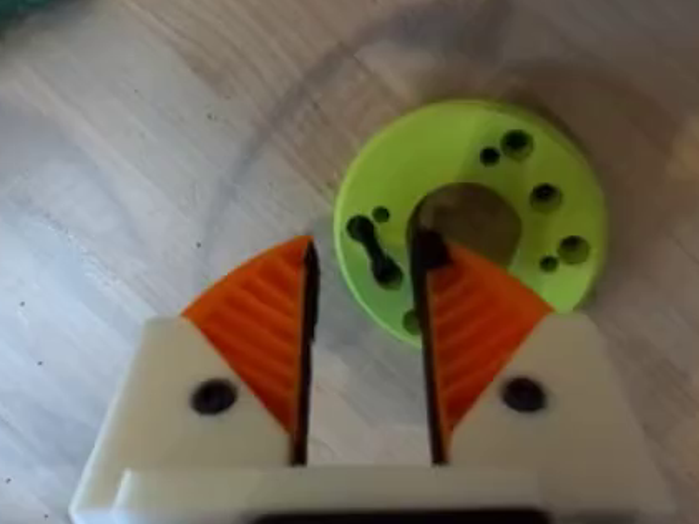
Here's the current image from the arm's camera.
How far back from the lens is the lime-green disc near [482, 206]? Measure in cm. 21.4 cm.
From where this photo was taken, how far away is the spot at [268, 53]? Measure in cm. 22.0 cm.
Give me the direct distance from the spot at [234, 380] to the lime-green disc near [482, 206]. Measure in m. 0.110 m.
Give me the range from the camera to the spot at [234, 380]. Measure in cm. 14.9 cm.
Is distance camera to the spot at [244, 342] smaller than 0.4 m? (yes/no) Yes.
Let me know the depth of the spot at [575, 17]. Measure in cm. 19.9 cm.
